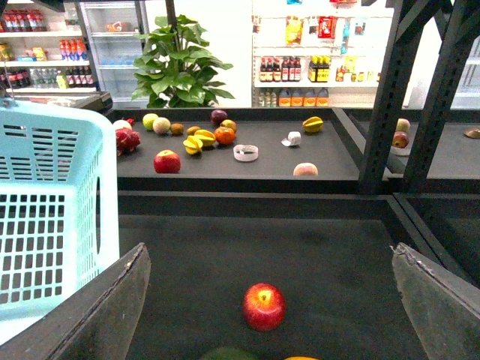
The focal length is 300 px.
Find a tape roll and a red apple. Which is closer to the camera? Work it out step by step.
Tape roll: at (244, 153), depth ≈ 113.0 cm
Red apple: at (264, 301), depth ≈ 53.6 cm
Depths: 53.6 < 113.0
Closer to the camera: red apple
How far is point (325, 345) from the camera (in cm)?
52.5
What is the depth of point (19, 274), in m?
0.453
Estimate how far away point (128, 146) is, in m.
1.192
